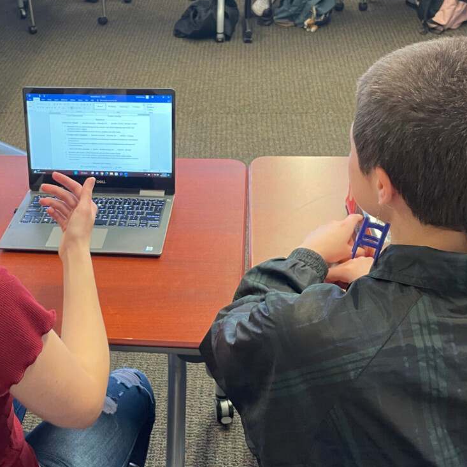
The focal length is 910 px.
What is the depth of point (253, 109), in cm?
381.1
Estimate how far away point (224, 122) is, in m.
3.71
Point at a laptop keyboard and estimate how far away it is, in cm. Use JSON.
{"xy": [107, 211], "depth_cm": 202.2}
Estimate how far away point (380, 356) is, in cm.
147.9
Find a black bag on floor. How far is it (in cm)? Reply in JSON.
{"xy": [206, 19], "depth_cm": 445.3}
